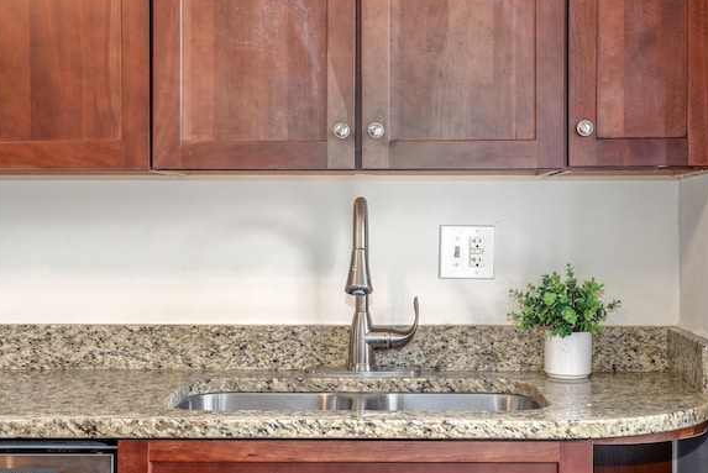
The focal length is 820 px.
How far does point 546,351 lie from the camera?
1.76 meters

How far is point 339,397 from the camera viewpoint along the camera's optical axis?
1.76 metres

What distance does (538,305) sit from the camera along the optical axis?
1742 mm

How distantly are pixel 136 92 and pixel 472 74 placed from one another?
0.65 m

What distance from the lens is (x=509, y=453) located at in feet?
4.44

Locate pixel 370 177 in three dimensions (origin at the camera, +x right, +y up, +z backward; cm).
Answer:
(4, 14, -188)

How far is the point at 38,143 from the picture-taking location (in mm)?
1605

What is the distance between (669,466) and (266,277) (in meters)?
1.00

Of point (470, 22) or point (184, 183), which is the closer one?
point (470, 22)

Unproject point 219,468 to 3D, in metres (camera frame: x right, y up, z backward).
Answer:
(-0.23, -0.39, -1.38)

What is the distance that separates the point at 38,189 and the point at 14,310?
11.2 inches

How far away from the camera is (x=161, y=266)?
1.90m

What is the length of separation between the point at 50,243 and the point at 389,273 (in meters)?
0.79

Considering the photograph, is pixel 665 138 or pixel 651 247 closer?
pixel 665 138

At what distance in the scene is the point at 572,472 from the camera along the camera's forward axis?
1354 mm

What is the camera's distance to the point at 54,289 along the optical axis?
1908 millimetres

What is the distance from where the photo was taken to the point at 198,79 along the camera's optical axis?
1.58 m

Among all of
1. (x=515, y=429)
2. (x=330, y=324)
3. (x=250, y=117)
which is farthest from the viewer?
(x=330, y=324)

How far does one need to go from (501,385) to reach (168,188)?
0.87m

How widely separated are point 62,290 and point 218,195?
42 cm

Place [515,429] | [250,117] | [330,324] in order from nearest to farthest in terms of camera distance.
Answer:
[515,429]
[250,117]
[330,324]

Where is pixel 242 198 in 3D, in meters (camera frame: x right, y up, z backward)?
(-0.26, 0.09, -1.90)

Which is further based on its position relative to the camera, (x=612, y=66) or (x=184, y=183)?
(x=184, y=183)
